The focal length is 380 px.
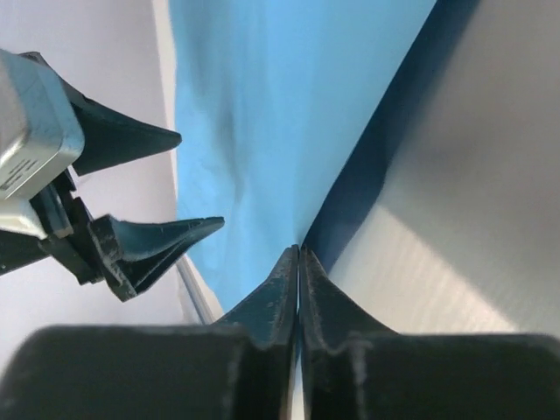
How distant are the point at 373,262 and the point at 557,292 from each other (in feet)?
0.254

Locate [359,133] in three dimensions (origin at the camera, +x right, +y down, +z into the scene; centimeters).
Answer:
(3.2, -3.0, 14.8)

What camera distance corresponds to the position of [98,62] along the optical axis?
473 mm

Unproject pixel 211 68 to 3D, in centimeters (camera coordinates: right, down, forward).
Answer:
(-5.1, -10.6, 28.5)

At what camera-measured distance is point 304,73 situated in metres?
0.171

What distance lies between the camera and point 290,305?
8.9 cm

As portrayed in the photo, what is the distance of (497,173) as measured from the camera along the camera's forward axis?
0.102m

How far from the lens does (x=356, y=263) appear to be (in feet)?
0.583

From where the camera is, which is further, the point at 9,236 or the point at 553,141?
the point at 9,236

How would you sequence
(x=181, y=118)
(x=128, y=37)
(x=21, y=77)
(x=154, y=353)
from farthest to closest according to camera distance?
(x=128, y=37) → (x=181, y=118) → (x=21, y=77) → (x=154, y=353)

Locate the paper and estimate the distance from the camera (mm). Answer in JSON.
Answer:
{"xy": [278, 105], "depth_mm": 200}

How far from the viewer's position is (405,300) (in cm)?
15.1

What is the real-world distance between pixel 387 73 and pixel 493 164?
0.157 feet

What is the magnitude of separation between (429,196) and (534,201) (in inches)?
1.41

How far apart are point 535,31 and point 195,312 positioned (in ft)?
2.012

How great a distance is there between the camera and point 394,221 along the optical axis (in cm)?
14.7

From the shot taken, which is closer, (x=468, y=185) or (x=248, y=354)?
(x=248, y=354)

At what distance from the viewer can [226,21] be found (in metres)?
0.239
